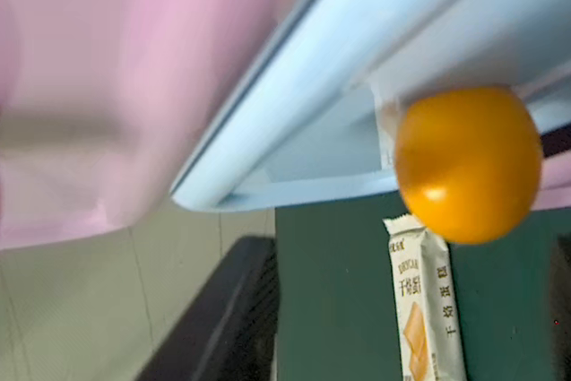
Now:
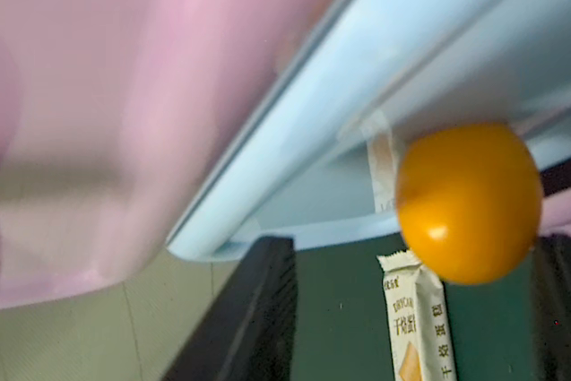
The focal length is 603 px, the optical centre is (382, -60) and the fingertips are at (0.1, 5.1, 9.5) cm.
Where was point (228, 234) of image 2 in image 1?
[232, 186]
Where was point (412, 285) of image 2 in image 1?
[417, 247]
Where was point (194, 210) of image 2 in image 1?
[196, 161]
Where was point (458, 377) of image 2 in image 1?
[462, 337]
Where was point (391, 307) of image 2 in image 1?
[396, 268]
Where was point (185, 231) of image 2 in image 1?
[188, 182]
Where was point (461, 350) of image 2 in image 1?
[464, 310]
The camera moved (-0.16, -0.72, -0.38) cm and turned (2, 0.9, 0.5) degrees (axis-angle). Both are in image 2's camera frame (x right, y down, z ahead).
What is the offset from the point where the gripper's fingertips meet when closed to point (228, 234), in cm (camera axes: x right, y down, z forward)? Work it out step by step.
Same point in image 1: (232, 186)
Lens distortion: small, but non-square pixels can throw off triangulation
Depth by eye ≈ 12.7 cm
Right of the camera ≈ -3.3 cm
Down from the camera ≈ 5.8 cm
From the fingertips = (right, down, depth) - fingertips = (-3.3, 5.8, 12.7) - (0.1, 5.1, 9.5) = (-3.4, 0.7, 3.2) cm
Between the fingers? no
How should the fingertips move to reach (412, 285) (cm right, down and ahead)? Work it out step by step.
Same point in image 1: (417, 247)
Lens distortion: small, but non-square pixels can throw off triangulation
Depth by eye ≈ 30.3 cm
Right of the camera ≈ 1.5 cm
Down from the camera ≈ 16.2 cm
From the fingertips = (right, down, depth) - fingertips = (1.5, 16.2, 30.3) - (0.1, 5.1, 9.5) = (1.4, 11.1, 20.8) cm
Between the fingers? no
